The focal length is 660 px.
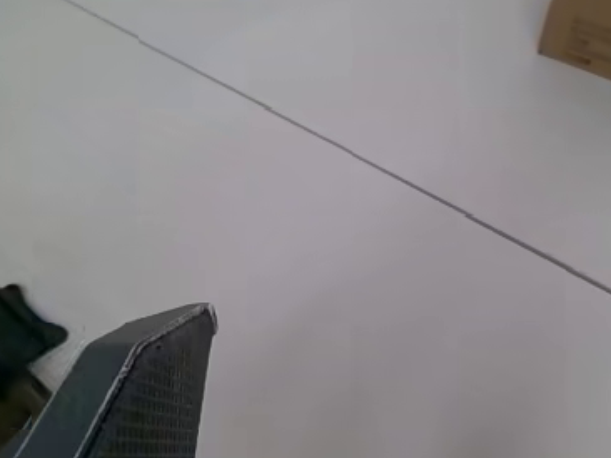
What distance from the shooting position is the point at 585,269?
0.253 meters

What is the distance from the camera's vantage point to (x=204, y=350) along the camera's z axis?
99 mm

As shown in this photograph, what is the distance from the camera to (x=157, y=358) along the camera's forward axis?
7.9cm

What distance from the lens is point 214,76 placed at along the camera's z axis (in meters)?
0.348

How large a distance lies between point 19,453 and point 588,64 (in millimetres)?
340

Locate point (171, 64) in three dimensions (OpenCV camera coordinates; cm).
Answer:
(-6.9, -8.4, 35.3)

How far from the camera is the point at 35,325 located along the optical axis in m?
0.229

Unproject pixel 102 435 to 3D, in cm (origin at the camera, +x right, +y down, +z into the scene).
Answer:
(-2.0, 2.0, 6.3)

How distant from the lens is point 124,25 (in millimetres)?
377

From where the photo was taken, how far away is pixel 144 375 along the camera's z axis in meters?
0.074

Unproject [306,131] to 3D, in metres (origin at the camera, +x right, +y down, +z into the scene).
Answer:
(0.001, -0.046, 0.320)

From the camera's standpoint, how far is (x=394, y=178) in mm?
297

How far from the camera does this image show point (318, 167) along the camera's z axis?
29.9 cm
